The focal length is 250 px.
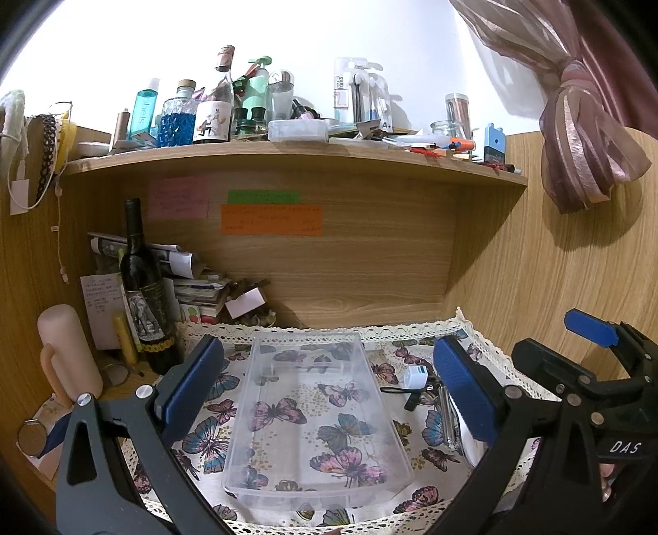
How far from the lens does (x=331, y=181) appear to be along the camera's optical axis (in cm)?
48.2

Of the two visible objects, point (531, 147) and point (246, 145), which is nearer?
point (246, 145)

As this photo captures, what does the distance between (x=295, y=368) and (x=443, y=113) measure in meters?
0.642

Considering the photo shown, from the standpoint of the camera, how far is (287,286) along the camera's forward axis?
1.739 ft

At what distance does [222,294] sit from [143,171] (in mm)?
270

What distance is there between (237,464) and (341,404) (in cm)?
17.2

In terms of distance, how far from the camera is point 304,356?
0.426m

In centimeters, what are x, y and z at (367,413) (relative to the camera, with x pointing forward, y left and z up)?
(30.8, -5.3, -20.6)

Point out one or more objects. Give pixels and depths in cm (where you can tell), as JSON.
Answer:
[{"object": "clear plastic bin", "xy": [313, 415]}, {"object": "pink cylinder", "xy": [68, 354]}, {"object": "dark wine bottle", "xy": [144, 296], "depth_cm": 29.9}, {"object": "wooden shelf", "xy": [288, 158]}, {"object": "butterfly cloth", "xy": [206, 449], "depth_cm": 21.5}, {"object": "charger", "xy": [413, 376], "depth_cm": 34.4}]

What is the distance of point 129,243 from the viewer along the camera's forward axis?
289mm

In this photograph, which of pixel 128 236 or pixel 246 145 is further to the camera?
pixel 128 236

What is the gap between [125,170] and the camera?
27.1cm

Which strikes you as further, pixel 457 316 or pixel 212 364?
pixel 457 316

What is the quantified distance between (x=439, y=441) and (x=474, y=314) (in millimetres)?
303

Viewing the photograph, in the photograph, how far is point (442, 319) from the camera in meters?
0.591

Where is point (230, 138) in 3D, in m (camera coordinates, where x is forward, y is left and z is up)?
(0.289, 0.132, 0.171)

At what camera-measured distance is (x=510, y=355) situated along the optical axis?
34.9 cm

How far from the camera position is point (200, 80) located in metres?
0.389
